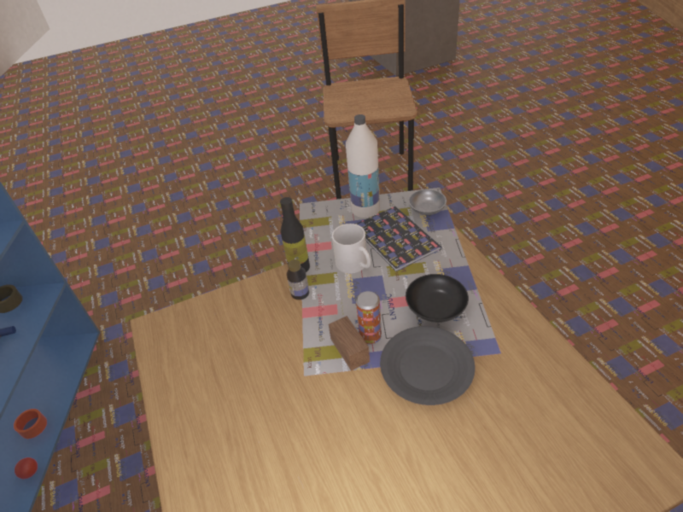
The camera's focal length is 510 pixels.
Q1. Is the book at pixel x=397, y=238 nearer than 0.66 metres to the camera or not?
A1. no

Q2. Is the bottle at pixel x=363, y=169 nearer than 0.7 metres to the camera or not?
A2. no

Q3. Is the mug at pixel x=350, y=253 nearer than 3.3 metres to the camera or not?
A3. yes

